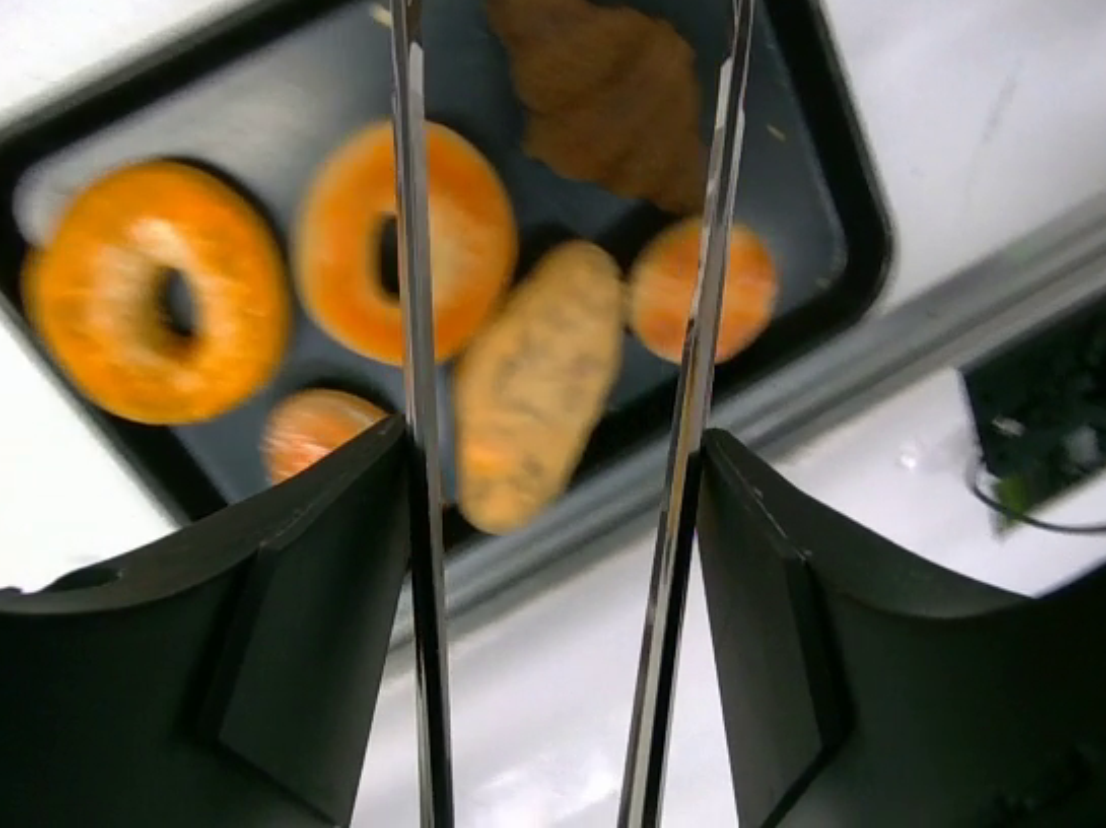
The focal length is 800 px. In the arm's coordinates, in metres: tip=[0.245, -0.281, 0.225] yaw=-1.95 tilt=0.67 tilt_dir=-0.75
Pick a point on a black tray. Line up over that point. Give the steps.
Black tray: at (262, 92)
Where the gripper would land: (450, 280)
Gap right in the picture ~ -0.066 m
Gap up in the picture ~ 0.071 m
Picture right, in the arm's axes = (cos(yaw), sin(yaw)) = (cos(-1.95), sin(-1.95)) = (-0.370, -0.929)
Picture up, in the arm's axes = (-sin(yaw), cos(yaw)) = (0.929, -0.370)
Move = gap right * picture right + gap up * picture up = -0.066 * (-0.370, -0.929) + 0.071 * (0.929, -0.370) = (0.090, 0.035) m
New position = tip + move = (0.245, -0.281) + (0.090, 0.035) = (0.335, -0.246) m
Length of the move = sqrt(0.090**2 + 0.035**2) = 0.097 m
Lined up before moving (within 0.02 m)? 0.097 >= 0.02, so no
